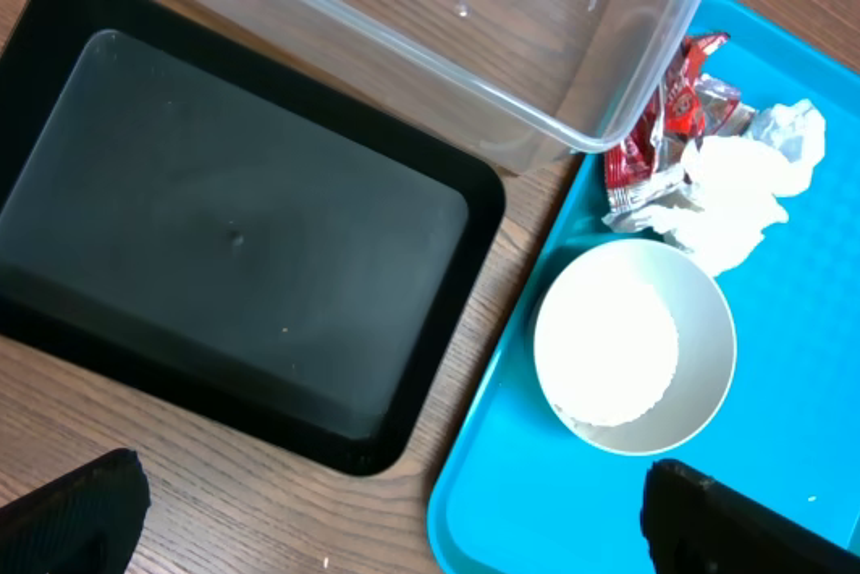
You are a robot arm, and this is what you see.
Would you mind estimating how wide the small pale ceramic bowl located at (629, 265) is? Roughly is fine. Spell it out. Twelve centimetres
